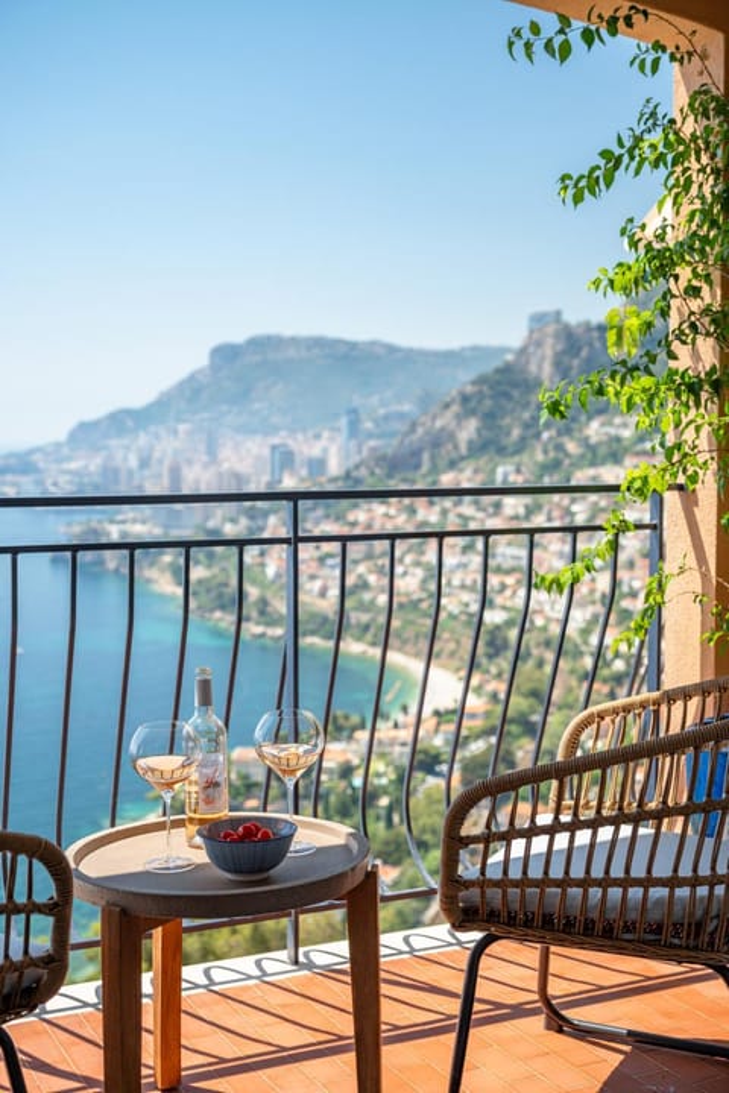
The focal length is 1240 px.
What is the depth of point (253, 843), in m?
2.096
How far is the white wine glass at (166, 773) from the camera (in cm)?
226.4
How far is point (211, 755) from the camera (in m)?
2.352
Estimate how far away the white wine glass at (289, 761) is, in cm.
239.8
